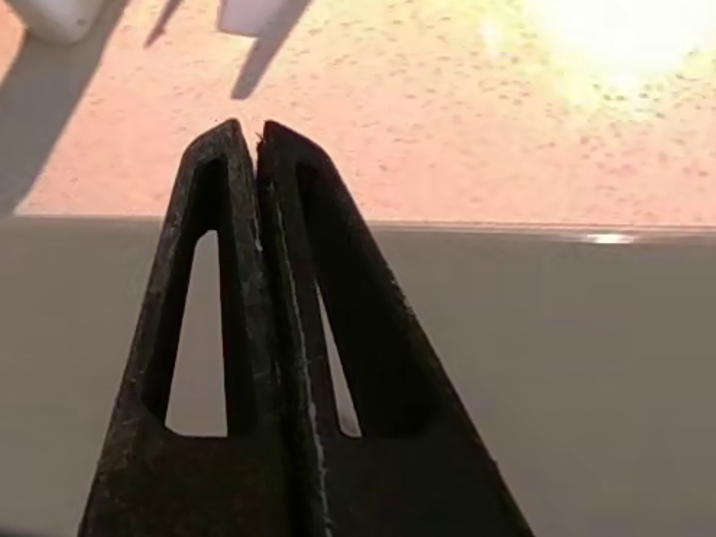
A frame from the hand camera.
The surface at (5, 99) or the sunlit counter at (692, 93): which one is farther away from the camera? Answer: I think the surface at (5, 99).
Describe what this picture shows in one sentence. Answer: A dark two-fingered gripper points towards a brightly lit, speckled pinkish surface with parts of white objects and their shadows at the top, and a plain greyish area lies below the surface's straight edge.
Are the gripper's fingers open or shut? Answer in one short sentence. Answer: The gripper's fingers are shut, or very nearly so.
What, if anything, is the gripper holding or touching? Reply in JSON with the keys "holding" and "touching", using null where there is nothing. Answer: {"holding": null, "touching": null}
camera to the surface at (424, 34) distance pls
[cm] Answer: 53.3 cm from the camera.
